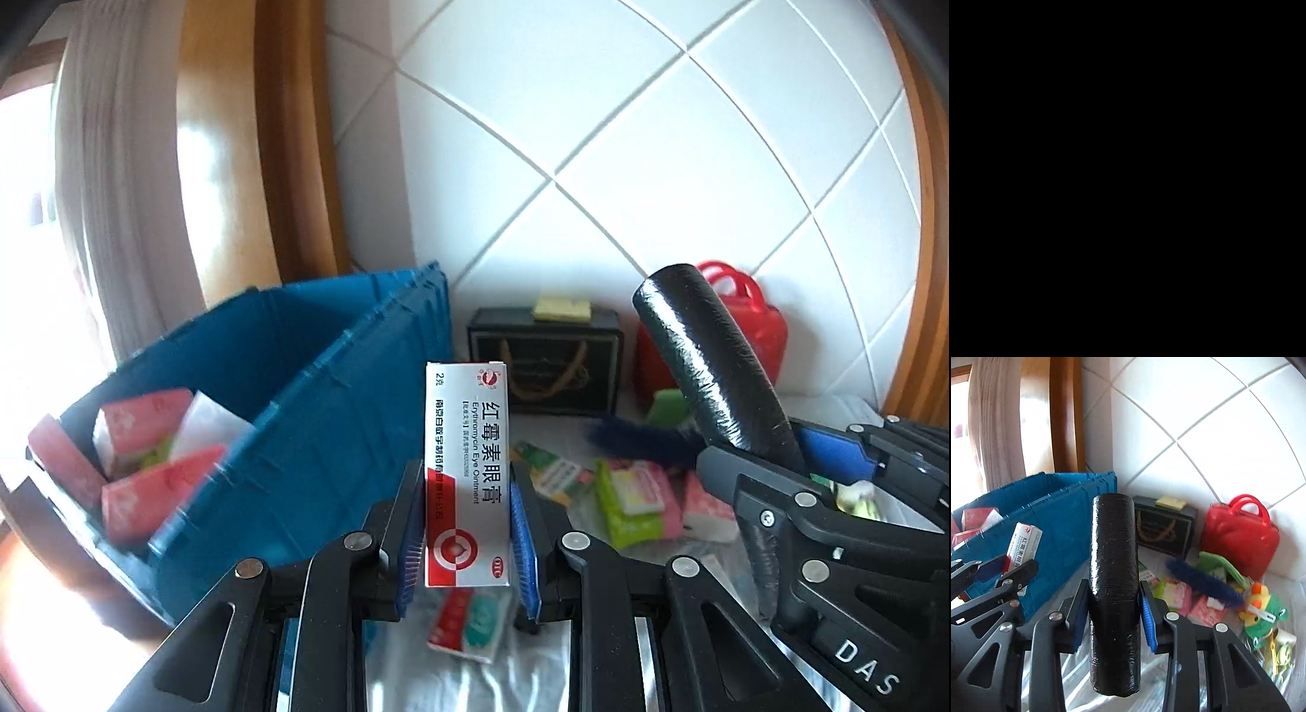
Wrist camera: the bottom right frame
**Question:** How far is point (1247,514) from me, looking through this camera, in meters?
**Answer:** Roughly 0.417 meters.

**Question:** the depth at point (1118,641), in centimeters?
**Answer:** 8.5 centimeters.

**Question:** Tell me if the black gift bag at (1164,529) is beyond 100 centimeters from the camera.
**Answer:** No

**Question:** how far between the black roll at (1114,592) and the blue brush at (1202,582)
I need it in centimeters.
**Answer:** Just about 37.4 centimeters.

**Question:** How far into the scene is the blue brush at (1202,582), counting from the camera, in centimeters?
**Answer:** Estimated at 39.8 centimeters.

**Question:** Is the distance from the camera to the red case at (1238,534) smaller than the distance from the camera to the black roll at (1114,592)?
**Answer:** No

